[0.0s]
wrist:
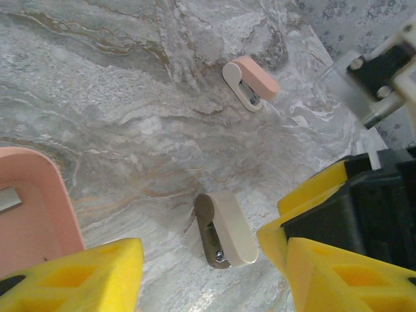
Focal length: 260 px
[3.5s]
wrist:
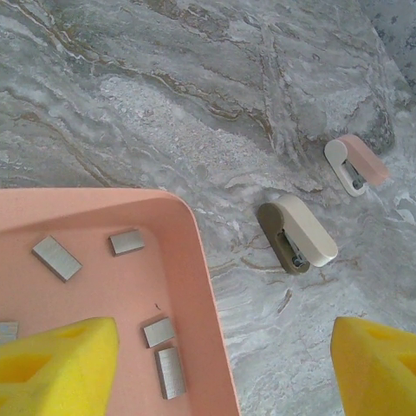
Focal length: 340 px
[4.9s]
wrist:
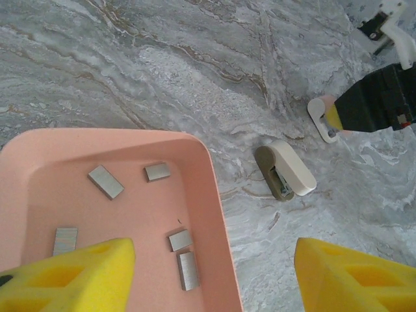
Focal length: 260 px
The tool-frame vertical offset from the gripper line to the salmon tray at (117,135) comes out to 1 centimeter up.
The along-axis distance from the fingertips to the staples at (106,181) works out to 9 centimeters.
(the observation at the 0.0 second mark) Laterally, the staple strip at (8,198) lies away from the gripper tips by 13 centimeters to the left.
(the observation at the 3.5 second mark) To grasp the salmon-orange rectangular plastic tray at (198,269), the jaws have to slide left.
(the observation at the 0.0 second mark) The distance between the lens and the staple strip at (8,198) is 15 centimeters.
